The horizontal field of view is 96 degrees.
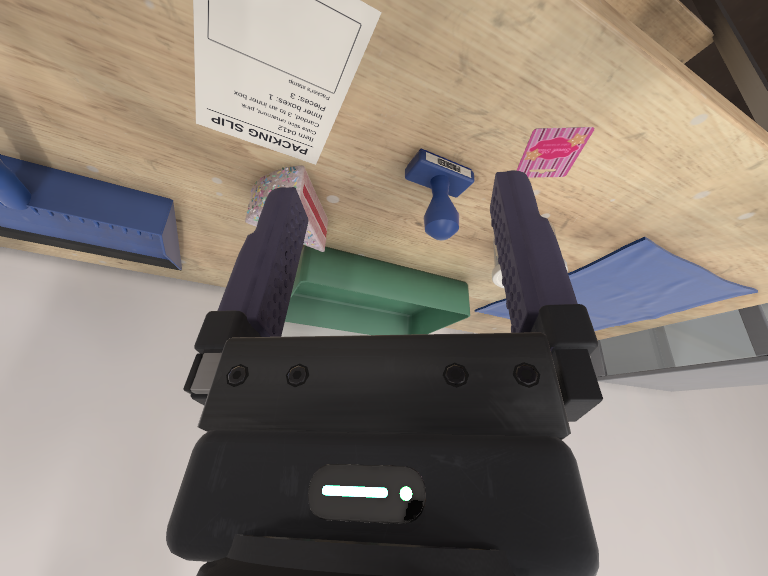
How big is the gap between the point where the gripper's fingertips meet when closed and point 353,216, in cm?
29.6

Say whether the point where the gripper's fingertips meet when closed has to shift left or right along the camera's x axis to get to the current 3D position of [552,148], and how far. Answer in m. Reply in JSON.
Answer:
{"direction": "right", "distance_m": 0.146}

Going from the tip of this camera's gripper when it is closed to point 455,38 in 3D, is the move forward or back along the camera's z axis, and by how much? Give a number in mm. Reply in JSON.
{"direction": "forward", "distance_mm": 99}

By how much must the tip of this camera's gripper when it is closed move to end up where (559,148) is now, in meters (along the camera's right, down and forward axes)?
(0.153, -0.091, 0.181)

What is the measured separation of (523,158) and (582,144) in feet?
0.16

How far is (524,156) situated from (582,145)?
0.156 feet

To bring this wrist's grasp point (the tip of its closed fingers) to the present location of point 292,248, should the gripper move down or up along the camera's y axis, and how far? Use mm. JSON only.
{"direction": "down", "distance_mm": 20}

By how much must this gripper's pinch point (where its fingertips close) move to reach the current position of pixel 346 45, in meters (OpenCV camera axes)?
(-0.029, -0.130, 0.105)

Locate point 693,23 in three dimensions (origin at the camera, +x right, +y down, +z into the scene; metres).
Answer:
(0.631, -0.539, 0.704)

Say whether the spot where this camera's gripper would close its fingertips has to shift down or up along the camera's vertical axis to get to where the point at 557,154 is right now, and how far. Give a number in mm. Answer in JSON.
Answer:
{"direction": "up", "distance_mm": 88}

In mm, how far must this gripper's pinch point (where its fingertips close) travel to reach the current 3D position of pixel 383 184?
246

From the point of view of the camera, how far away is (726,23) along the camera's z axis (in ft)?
2.32

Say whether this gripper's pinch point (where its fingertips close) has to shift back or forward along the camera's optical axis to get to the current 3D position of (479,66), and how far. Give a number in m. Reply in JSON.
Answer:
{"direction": "forward", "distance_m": 0.116}

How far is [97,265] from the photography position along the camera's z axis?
0.57m

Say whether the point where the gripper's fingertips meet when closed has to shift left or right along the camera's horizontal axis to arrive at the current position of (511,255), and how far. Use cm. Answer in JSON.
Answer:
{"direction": "right", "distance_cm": 3.2}

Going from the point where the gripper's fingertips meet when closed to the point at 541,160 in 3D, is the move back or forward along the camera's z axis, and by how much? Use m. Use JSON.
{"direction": "forward", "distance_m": 0.195}

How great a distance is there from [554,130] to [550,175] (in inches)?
2.28

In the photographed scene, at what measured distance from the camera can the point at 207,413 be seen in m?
0.07

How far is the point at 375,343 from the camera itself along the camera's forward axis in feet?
0.24

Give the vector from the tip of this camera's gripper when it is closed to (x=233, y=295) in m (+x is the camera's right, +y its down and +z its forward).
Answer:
(-0.046, 0.035, -0.029)
